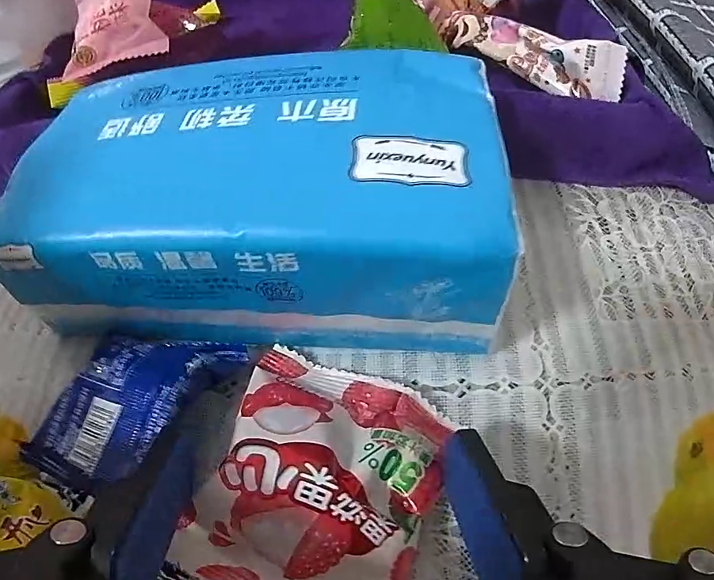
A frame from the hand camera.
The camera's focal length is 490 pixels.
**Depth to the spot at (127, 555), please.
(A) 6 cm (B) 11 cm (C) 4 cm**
A

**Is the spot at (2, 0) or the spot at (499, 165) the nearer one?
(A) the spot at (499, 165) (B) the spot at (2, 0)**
A

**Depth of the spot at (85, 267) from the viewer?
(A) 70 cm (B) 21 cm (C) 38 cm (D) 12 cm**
D

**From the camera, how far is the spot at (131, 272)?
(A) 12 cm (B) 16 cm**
A

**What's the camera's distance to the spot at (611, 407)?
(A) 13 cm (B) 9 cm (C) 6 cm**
A

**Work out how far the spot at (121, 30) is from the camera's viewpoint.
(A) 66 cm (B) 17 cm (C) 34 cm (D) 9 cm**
B

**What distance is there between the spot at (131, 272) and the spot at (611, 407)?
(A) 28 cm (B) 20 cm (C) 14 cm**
C

